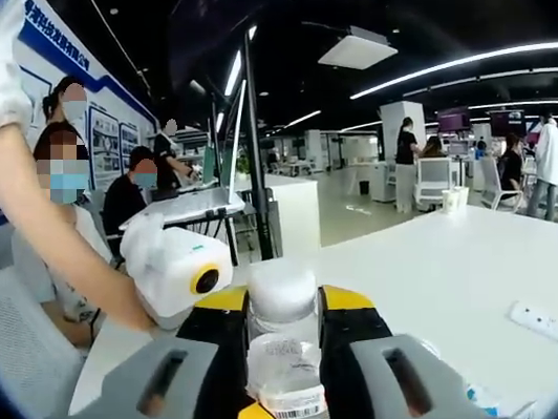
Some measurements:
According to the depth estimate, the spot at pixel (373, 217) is 3.0 meters from the camera.
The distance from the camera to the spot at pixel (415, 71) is 2.8 meters.
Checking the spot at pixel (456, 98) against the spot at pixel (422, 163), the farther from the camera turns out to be the spot at pixel (456, 98).
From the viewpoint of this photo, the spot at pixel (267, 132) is 4.7 meters away.
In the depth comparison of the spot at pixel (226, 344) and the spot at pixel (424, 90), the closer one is the spot at pixel (226, 344).
